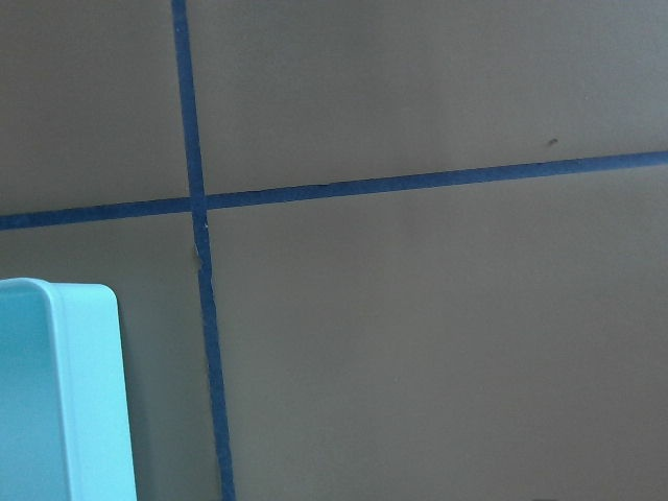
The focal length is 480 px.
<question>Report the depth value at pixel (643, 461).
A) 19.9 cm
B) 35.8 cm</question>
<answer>B</answer>
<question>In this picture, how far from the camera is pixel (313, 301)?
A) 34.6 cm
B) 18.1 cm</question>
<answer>A</answer>
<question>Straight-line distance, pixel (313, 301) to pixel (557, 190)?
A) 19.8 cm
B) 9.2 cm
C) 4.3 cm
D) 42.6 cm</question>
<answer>A</answer>
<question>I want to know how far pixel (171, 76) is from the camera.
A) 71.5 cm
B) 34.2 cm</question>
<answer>B</answer>
